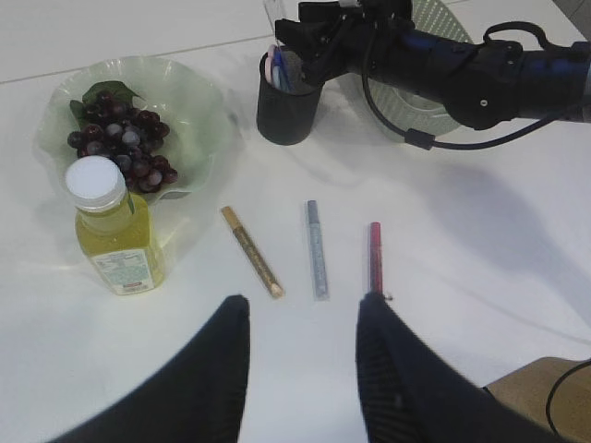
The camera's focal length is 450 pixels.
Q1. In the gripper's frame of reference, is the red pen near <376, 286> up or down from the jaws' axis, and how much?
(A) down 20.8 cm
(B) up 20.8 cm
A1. (A)

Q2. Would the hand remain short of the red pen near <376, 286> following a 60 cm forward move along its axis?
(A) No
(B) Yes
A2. (A)

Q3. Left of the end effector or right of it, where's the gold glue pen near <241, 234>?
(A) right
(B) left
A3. (B)

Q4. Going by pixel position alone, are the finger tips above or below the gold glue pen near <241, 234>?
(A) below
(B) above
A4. (A)

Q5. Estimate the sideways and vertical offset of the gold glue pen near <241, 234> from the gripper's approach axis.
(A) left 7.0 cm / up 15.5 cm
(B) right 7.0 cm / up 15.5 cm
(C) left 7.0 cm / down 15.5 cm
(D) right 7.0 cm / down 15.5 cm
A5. (C)

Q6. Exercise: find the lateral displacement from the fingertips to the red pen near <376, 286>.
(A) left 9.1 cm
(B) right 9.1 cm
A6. (B)

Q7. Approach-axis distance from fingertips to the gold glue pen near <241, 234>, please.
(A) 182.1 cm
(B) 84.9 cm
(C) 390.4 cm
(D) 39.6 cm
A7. (D)

